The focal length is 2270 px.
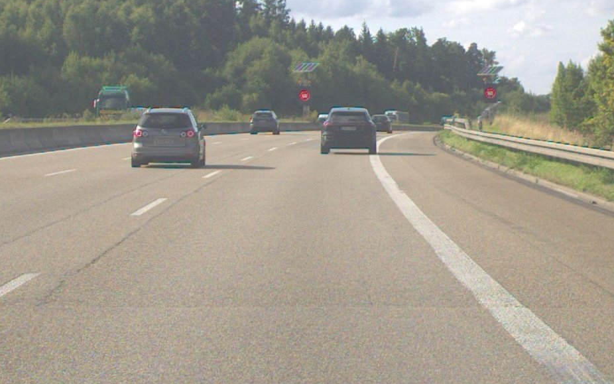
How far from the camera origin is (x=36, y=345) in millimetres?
14503

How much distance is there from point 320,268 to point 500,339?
22.5 ft

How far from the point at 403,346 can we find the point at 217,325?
1.73 m

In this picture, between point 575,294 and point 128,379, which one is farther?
point 575,294

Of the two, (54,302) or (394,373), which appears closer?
(394,373)

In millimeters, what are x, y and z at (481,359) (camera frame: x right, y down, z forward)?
(1061, 1012, 13841)

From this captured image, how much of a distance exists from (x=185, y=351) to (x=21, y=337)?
139cm

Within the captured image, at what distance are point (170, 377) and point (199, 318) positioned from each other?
12.0ft

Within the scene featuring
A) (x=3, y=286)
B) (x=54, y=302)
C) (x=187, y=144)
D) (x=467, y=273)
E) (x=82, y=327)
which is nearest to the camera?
(x=82, y=327)

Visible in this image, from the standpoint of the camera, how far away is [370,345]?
1441 centimetres

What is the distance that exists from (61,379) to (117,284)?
6.57 meters

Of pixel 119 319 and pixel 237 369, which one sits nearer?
pixel 237 369

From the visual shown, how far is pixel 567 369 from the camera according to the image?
43.8 ft

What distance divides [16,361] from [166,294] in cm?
510

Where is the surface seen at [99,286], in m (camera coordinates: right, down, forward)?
(-1.74, 0.79, 19.12)

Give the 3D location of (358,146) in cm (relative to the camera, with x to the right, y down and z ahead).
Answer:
(177, -157, 7826)

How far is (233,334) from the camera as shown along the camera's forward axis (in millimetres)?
15212

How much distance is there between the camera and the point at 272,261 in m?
22.6

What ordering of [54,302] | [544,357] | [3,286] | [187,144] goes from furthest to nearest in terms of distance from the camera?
[187,144] > [3,286] > [54,302] > [544,357]

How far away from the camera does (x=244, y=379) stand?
41.6 feet

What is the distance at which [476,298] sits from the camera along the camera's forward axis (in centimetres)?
1835

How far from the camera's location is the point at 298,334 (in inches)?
601

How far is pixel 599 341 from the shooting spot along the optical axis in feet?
48.8
